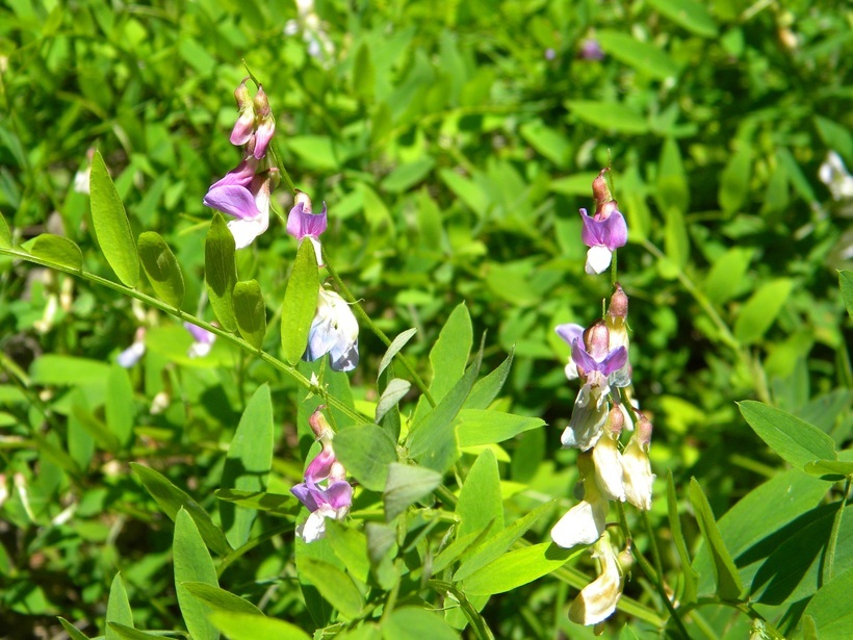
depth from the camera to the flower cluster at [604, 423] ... 10.4 inches.
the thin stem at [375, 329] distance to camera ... 10.7 inches.
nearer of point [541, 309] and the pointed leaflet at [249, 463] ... The pointed leaflet at [249, 463].
